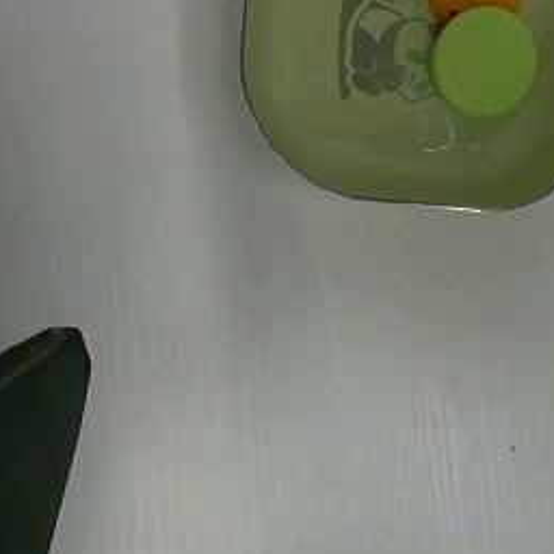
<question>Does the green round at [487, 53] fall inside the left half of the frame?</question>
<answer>No.</answer>
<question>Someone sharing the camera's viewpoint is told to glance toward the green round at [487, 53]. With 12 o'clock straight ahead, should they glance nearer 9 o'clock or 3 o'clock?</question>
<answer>3 o'clock.</answer>
